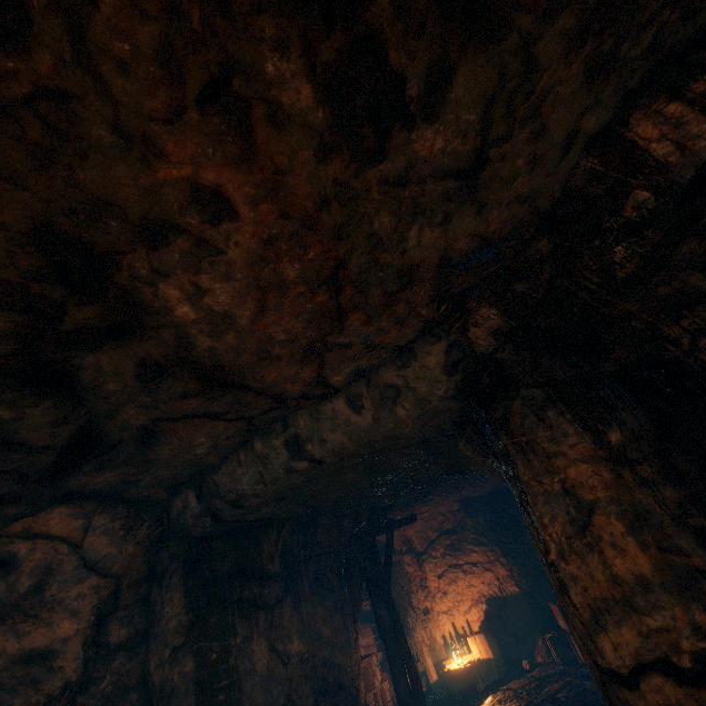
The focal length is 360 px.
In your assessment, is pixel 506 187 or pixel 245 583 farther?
pixel 245 583

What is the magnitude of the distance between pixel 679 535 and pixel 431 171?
3.58 m

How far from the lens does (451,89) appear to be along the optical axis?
233cm

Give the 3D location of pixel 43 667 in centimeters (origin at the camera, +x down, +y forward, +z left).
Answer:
(417, 472, 410)

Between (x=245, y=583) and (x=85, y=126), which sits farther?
(x=245, y=583)

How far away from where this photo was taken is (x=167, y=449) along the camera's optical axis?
196 inches

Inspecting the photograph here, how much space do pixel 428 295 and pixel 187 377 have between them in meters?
2.86

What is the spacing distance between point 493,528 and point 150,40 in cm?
1392

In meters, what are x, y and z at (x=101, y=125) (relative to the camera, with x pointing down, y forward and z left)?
(-1.25, 1.95, 1.38)

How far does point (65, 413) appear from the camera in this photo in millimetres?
3576

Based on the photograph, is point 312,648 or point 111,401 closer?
point 111,401

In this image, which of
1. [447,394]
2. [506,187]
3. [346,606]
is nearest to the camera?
[506,187]

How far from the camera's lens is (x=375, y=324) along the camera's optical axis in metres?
4.11

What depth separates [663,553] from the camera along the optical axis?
9.32 ft

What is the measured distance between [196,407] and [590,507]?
14.3ft

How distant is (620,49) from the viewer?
2.43 meters

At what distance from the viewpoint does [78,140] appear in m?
1.96

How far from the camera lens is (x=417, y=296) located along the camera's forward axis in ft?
12.8

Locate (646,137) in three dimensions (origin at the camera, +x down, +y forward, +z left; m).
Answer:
(-1.65, 2.73, -2.25)

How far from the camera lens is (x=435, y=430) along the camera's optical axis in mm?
5176

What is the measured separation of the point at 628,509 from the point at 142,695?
7260 mm

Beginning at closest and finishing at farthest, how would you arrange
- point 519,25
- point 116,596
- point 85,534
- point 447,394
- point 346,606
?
1. point 519,25
2. point 447,394
3. point 85,534
4. point 116,596
5. point 346,606

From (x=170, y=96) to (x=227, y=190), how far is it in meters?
0.60
